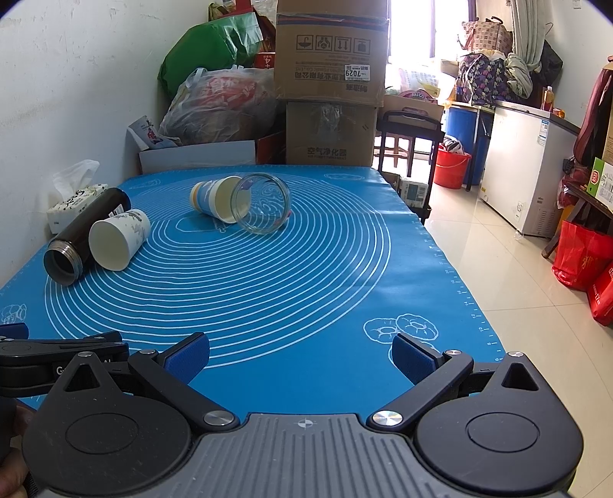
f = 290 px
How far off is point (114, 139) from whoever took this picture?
I'd say 0.588 meters.

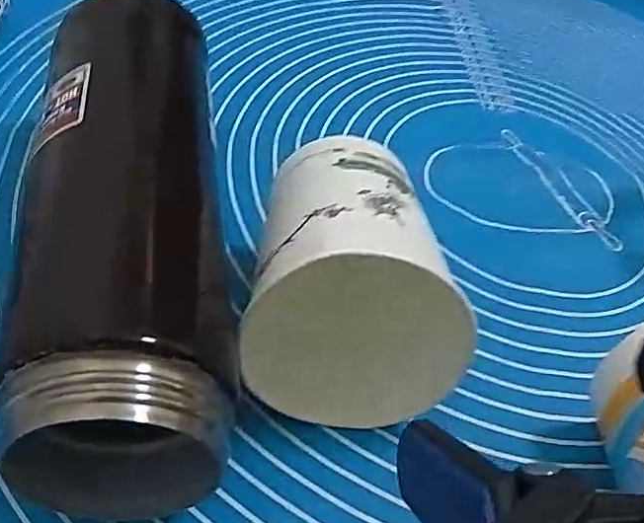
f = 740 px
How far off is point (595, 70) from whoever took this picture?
I'd say 0.437 meters.

